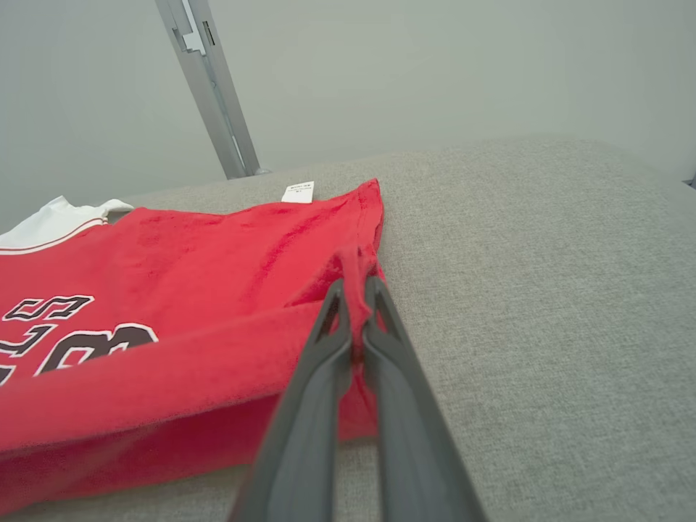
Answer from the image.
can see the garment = yes
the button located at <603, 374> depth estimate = button not found
